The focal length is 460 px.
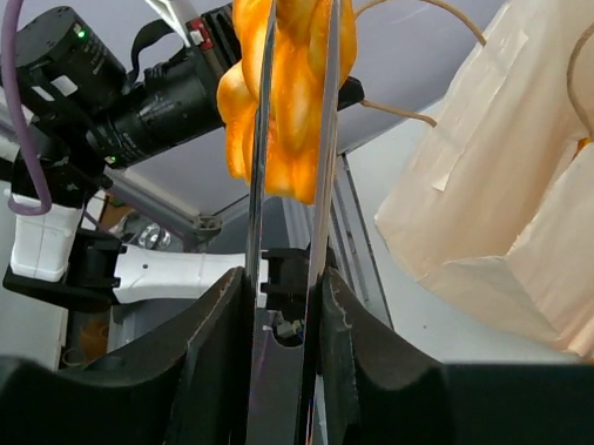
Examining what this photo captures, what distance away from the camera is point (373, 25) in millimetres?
678

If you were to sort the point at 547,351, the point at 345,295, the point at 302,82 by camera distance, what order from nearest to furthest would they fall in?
the point at 345,295, the point at 302,82, the point at 547,351

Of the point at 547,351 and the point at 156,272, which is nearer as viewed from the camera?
the point at 547,351

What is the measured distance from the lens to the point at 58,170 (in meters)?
0.376

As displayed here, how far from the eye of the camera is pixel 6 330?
7.435 ft

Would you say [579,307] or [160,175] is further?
[160,175]

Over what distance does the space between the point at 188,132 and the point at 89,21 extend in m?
0.389

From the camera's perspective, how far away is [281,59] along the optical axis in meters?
0.143

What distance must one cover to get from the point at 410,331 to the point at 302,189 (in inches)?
20.25

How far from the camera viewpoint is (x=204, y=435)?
83 millimetres

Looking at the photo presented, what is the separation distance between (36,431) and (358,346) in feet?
0.186

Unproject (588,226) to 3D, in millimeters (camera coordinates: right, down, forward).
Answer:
(222, 3, 343)

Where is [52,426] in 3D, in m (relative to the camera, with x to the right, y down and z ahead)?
(-0.021, 0.017, 0.039)

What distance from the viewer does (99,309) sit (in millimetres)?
591

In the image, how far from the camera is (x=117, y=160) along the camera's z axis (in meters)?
0.367

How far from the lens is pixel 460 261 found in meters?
0.295

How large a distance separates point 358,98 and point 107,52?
0.603ft

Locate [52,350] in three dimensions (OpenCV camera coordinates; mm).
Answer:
(-1292, 675, 2420)

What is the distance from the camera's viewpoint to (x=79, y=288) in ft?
1.832

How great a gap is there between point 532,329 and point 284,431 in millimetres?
403

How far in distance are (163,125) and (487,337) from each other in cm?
44.5

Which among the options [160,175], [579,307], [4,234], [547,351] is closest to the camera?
[579,307]

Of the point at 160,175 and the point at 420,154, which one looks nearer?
the point at 420,154
